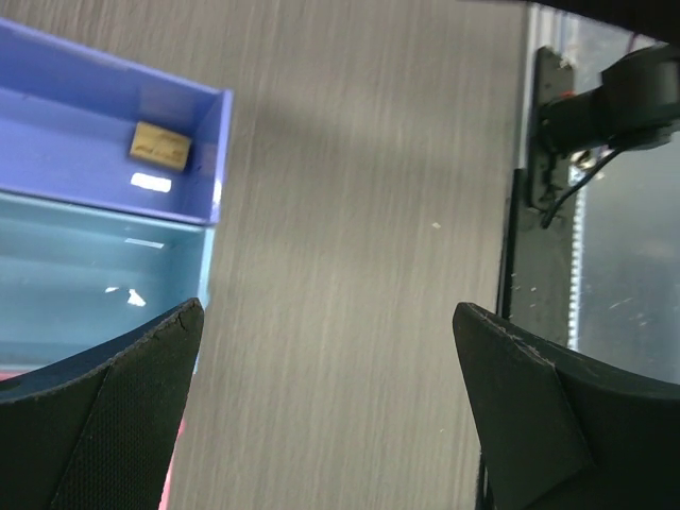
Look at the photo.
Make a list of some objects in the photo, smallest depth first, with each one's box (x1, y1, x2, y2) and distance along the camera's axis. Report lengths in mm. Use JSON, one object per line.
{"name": "blue plastic bin", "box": [0, 193, 214, 372], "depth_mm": 243}
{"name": "blue plastic bin", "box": [0, 18, 233, 224], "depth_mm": 246}
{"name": "wooden block", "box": [130, 121, 191, 171], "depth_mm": 257}

